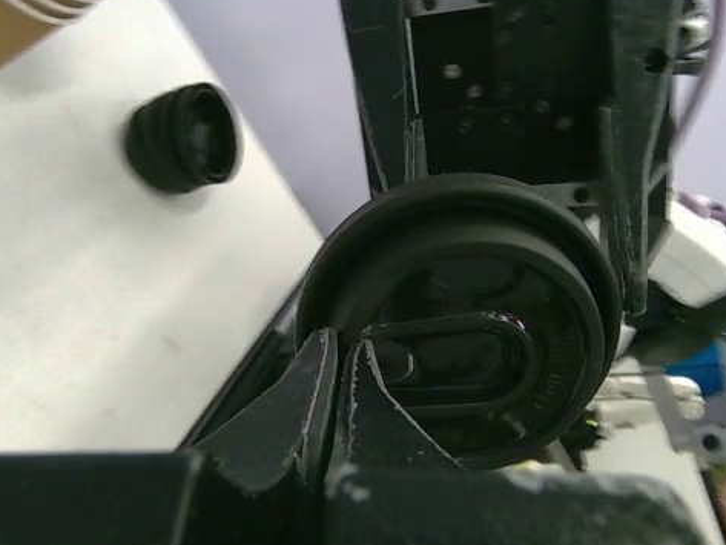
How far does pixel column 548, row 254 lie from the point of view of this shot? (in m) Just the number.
0.145

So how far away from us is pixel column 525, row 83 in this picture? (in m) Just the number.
0.215

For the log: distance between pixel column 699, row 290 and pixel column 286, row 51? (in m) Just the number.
0.544

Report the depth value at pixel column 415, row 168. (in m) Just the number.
0.200

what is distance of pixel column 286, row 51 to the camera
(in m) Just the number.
0.755

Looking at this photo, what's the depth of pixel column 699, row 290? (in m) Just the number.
0.461

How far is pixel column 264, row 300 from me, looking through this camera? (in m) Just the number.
0.633

